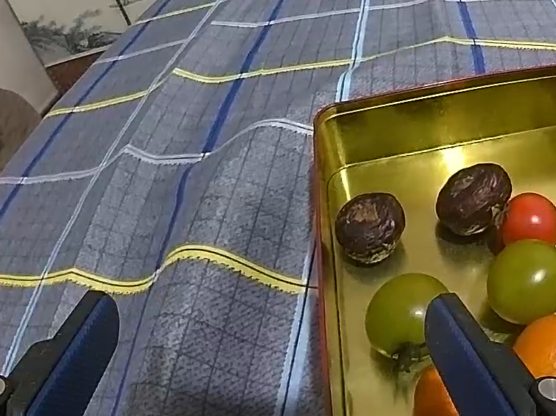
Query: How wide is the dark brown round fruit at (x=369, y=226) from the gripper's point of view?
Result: 0.034 m
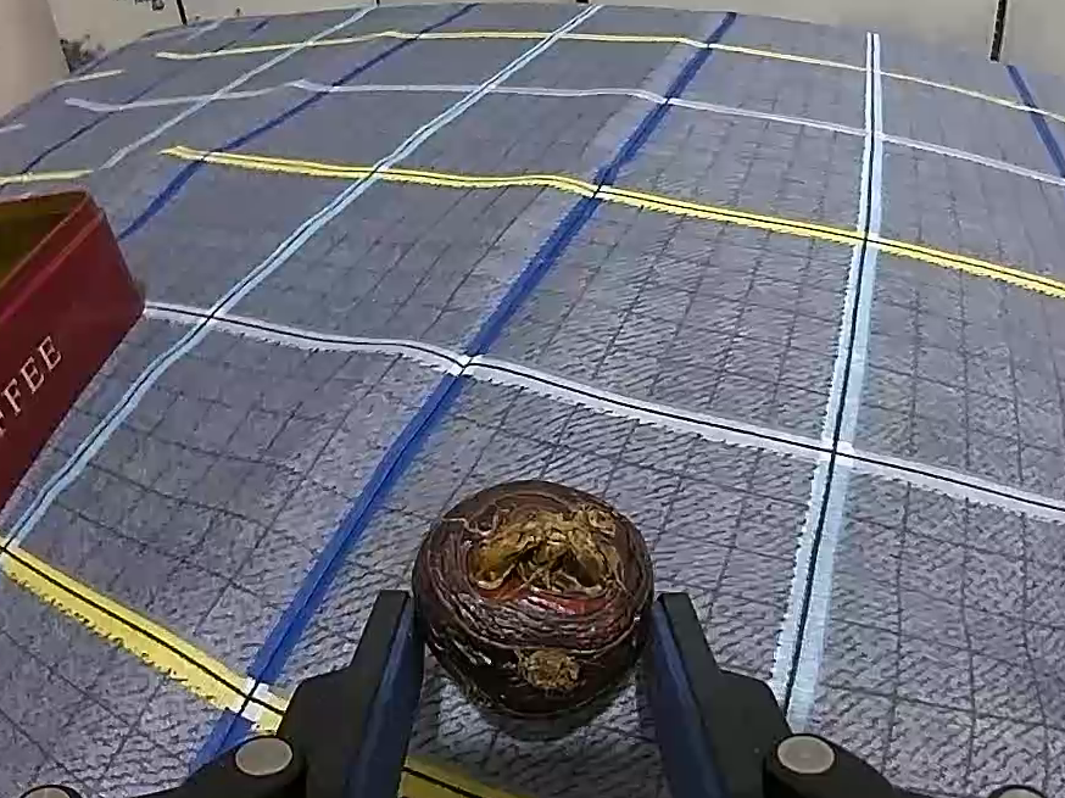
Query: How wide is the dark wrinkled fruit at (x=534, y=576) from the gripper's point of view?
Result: 0.036 m
